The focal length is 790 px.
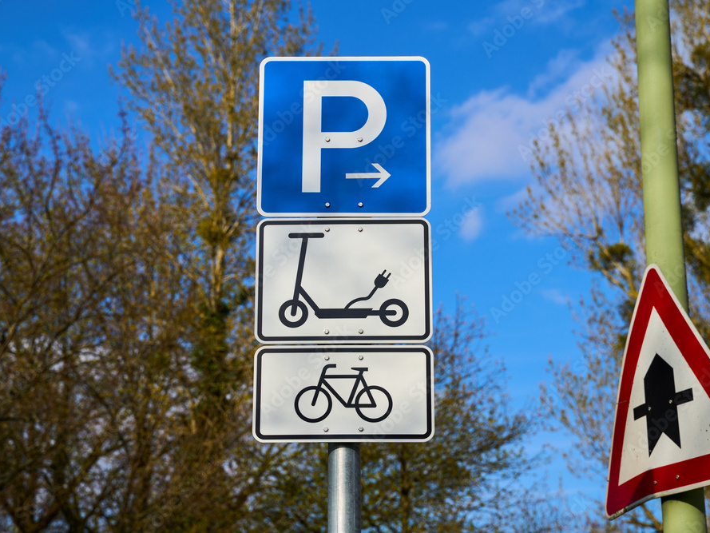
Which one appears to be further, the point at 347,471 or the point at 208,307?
the point at 208,307

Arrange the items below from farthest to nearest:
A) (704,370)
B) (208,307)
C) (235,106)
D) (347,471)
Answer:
(235,106) > (208,307) > (704,370) > (347,471)

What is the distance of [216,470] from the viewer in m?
11.8

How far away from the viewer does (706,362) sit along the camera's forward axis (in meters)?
2.29

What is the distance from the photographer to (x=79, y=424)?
986 centimetres

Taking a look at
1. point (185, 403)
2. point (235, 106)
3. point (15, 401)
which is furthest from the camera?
point (235, 106)

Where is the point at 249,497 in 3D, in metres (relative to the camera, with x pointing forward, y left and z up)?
(13.06, 1.75, -3.83)

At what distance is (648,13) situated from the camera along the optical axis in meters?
2.81

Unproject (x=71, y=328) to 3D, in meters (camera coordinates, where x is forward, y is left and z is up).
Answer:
(10.63, 3.84, -0.83)

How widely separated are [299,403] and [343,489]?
27 cm

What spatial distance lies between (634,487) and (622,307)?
13603 millimetres

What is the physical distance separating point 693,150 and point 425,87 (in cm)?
1363

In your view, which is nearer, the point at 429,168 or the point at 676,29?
the point at 429,168

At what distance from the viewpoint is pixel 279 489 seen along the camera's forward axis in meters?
14.3

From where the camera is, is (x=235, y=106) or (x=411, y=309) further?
(x=235, y=106)

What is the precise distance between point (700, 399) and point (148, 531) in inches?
387

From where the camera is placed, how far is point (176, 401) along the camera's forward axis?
1218 cm

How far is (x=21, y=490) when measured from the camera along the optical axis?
9760 mm

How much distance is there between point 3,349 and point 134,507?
9.83 ft

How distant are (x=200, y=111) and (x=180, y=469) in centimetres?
998

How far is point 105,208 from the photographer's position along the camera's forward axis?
11.1 m

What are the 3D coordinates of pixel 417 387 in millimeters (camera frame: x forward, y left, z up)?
(2071, -163, -316)

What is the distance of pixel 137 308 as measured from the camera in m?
11.6
